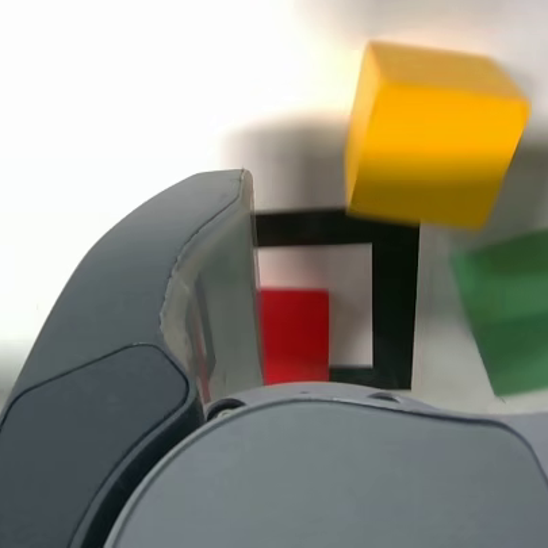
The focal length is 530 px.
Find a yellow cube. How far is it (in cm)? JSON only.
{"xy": [437, 121], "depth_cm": 13.6}
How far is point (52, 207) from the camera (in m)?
0.219
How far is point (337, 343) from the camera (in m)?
0.243
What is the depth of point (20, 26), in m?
0.178
